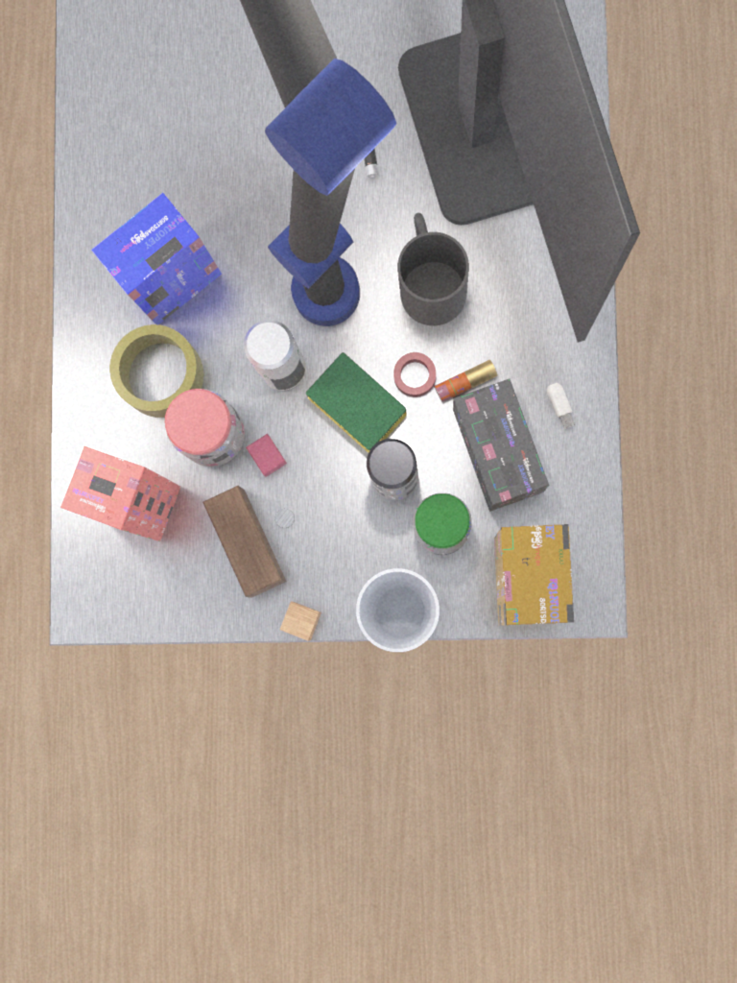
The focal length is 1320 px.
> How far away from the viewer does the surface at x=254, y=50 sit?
It's 5.1 ft away.
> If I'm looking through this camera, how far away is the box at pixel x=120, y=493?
Maybe 4.3 ft.
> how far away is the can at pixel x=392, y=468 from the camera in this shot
That's 4.5 ft.
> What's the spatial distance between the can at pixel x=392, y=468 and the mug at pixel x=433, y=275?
0.9 ft or so.
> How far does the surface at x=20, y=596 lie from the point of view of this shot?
Its depth is about 7.2 ft.
